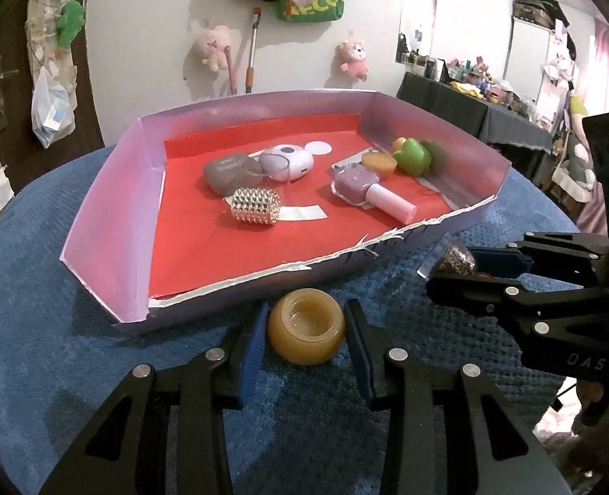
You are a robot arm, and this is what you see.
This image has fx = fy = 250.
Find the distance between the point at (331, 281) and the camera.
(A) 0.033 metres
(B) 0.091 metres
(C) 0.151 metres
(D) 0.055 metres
(C)
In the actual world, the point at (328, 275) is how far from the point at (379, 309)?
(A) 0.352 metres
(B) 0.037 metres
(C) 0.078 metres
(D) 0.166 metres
(B)
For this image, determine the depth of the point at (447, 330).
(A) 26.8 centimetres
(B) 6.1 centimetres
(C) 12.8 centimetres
(C)
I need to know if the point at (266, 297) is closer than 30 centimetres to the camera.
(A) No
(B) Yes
(B)
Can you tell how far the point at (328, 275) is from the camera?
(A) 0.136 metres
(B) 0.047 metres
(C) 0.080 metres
(A)
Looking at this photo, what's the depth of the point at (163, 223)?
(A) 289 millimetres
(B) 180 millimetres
(B)
